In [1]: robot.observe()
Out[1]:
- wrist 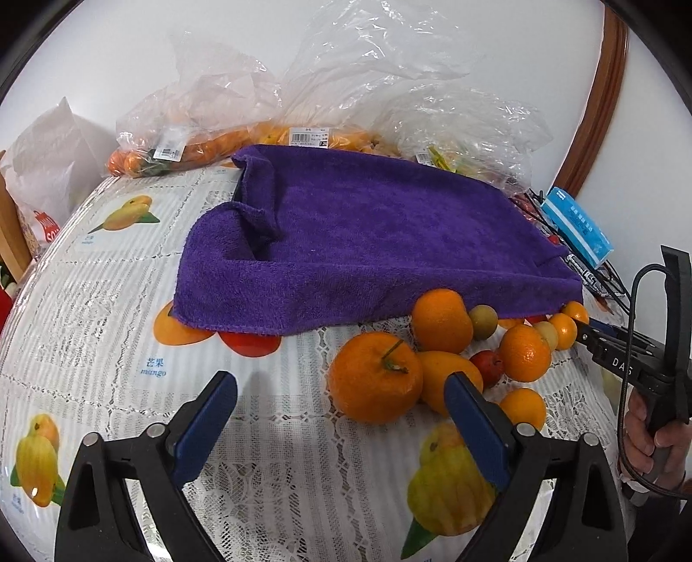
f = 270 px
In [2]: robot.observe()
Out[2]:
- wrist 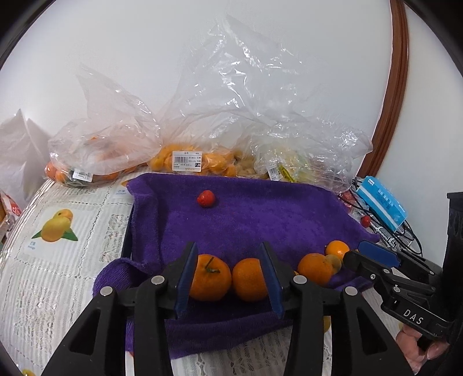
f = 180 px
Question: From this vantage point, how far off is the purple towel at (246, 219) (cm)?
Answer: Approximately 25.1 cm.

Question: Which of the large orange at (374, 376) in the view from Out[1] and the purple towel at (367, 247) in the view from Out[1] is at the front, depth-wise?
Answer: The large orange.

